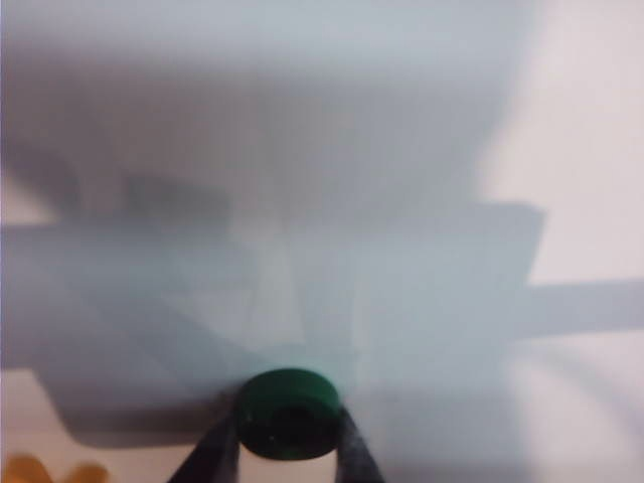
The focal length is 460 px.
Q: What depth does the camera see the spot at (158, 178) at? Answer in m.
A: 0.066 m
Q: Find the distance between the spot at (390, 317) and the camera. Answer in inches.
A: 3.4 in
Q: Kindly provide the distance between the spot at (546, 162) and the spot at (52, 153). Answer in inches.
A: 2.8 in
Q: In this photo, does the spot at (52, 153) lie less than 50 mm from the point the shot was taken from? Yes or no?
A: no
